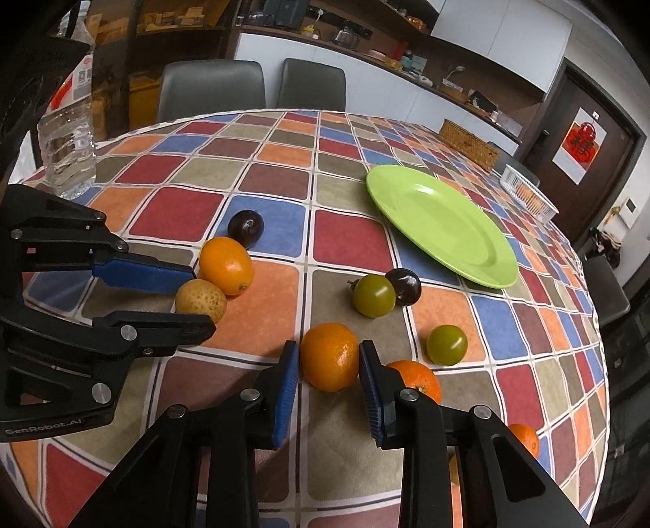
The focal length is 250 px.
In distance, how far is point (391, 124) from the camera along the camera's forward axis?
68.3cm

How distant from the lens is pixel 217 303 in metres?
0.119

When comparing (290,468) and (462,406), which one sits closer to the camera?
(290,468)

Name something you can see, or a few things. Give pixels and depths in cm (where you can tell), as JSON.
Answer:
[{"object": "orange", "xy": [330, 358], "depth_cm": 11.0}, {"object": "water bottle", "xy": [70, 150]}]

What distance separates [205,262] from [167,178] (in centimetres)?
15.5

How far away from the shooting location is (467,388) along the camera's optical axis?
147 millimetres

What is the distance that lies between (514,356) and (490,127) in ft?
6.418

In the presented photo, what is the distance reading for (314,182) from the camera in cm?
26.2

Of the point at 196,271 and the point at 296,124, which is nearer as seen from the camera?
the point at 196,271

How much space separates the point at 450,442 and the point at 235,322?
122mm

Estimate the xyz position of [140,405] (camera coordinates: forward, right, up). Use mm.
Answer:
(87, -94, -63)

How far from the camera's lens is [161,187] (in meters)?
0.192

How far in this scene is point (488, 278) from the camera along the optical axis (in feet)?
0.687

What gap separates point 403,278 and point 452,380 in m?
0.081

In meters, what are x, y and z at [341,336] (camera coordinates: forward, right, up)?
(0.117, 0.006, -0.027)

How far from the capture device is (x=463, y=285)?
221 millimetres

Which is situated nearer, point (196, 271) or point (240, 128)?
point (196, 271)

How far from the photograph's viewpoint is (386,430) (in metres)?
0.067
